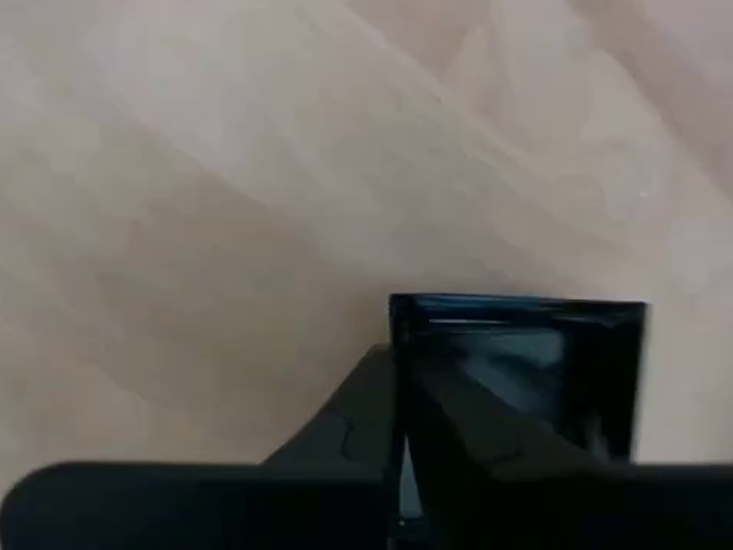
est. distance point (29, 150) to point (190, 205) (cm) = 3.2
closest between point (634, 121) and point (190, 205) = point (190, 205)
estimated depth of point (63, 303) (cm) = 9.8
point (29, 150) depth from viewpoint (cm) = 9.5
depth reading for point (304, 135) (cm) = 10.9
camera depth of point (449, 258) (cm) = 11.9
